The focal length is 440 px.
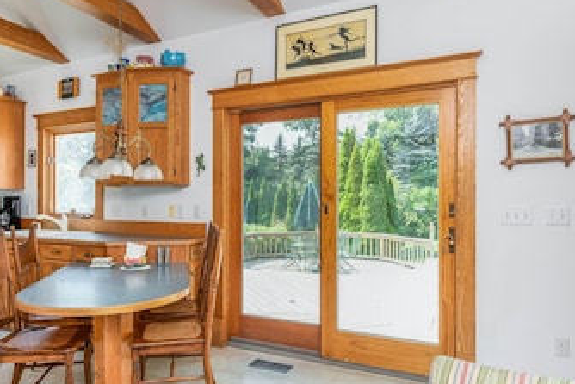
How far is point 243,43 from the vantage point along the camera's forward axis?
3671 mm

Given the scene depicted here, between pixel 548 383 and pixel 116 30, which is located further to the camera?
pixel 116 30

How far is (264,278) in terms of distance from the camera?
145 inches

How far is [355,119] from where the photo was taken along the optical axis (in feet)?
10.8

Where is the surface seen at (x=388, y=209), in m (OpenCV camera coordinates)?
(0.71, 0.13, 3.20)

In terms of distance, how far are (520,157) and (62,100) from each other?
432cm

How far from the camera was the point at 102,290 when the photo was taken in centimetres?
228

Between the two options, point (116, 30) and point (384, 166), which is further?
point (116, 30)

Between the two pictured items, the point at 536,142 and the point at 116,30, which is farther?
the point at 116,30

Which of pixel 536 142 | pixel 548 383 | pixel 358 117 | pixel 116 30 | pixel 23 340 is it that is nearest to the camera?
pixel 548 383

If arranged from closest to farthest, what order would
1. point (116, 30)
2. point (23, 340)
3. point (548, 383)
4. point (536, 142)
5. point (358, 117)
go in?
1. point (548, 383)
2. point (23, 340)
3. point (536, 142)
4. point (358, 117)
5. point (116, 30)

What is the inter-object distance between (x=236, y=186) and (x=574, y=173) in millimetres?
2355

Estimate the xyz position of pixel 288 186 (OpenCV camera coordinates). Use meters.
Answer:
(-0.01, -0.04, 3.59)

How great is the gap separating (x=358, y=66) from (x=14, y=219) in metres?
4.07

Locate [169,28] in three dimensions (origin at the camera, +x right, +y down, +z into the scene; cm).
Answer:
(-106, -144, 389)

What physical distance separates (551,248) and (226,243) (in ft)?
7.68

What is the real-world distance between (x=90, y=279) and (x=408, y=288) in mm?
2119

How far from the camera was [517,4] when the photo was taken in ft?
9.24

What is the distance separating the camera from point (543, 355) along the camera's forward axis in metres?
2.71

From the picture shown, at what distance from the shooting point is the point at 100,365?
7.61 feet

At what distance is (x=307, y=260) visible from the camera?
3.51m

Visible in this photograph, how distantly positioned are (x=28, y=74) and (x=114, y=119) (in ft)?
5.56

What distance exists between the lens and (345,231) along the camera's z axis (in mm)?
3321
